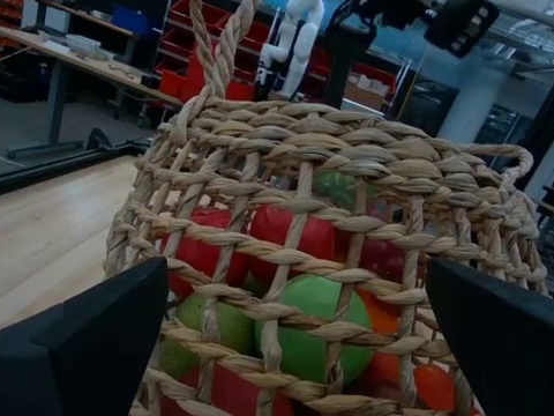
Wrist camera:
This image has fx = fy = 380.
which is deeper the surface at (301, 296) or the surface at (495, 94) My answer is the surface at (495, 94).
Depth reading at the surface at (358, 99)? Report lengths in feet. The surface at (358, 99) sits about 9.7 feet away.
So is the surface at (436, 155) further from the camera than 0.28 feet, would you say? yes
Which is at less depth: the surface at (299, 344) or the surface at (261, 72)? That's the surface at (299, 344).
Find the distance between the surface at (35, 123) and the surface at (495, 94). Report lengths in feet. About 17.8 feet apart.
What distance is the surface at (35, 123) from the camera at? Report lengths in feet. Around 11.6 feet.
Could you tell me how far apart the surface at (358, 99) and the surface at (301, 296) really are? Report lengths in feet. It's about 9.9 feet.
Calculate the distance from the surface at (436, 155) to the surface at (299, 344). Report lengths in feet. About 0.3 feet apart.
